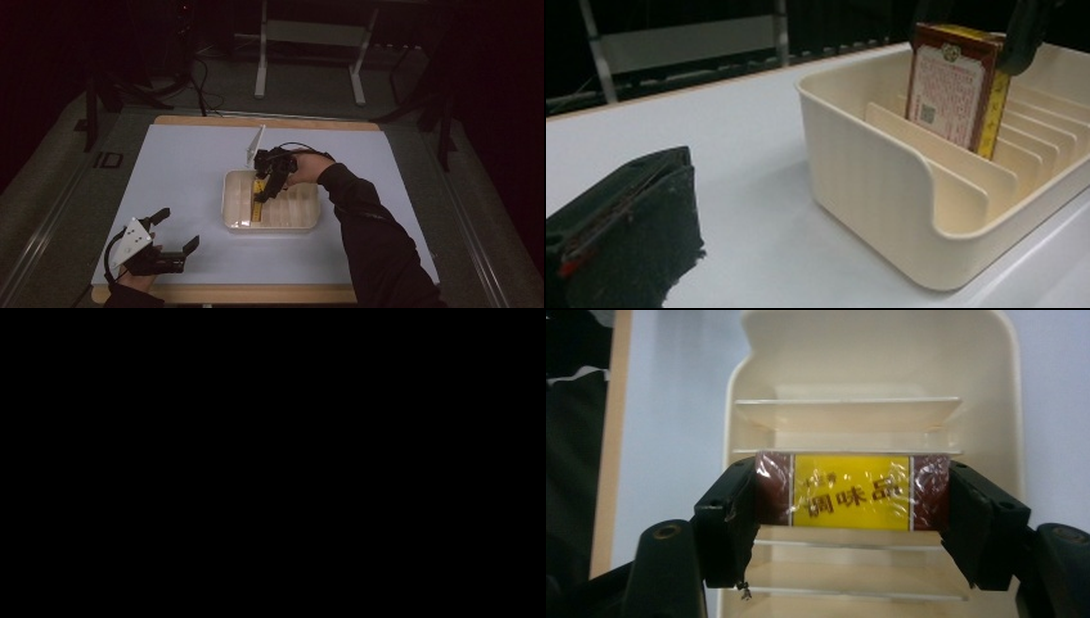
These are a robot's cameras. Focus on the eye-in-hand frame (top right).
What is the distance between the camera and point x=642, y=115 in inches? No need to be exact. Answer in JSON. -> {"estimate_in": 17}
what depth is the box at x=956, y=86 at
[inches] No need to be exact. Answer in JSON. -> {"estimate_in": 9}
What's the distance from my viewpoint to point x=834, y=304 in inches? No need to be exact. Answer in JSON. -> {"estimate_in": 9}
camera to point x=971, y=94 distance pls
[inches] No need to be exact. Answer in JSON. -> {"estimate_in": 9}
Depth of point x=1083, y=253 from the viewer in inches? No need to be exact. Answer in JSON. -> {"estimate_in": 10}
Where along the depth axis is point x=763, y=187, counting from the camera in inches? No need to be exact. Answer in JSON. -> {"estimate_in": 13}
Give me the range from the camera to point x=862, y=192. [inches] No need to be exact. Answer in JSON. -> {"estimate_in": 9}
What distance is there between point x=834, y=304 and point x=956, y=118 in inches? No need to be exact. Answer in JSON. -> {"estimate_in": 5}
